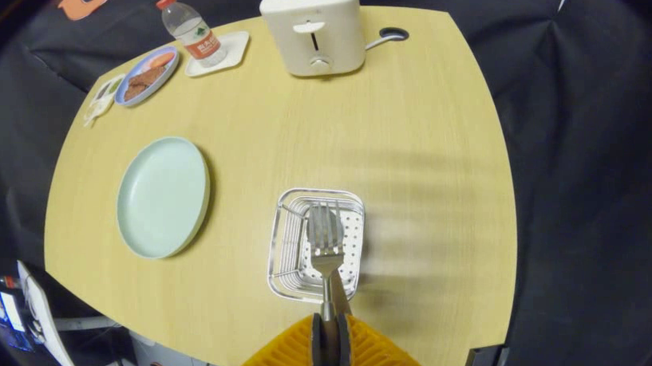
Looking at this photo, what's the depth of the wooden table near (424, 153)? Roughly is fine.
Answer: Around 33 centimeters.
Straight-line distance, the wooden table near (424, 153) to pixel (338, 132)? Roughly is fine.
Answer: Around 12 centimeters.
Does the camera see pixel (255, 57) from a shorter distance than pixel (381, 149)?
Answer: No.
Checking: how far is pixel (223, 232) from my camera right now? Roughly is fine.
Answer: Around 32 centimeters.
Could you estimate how far pixel (300, 202) is from the camera? Roughly is fine.
Answer: Around 31 centimeters.
Quick one: depth of pixel (256, 274)? Roughly is fine.
Answer: Around 29 centimeters.
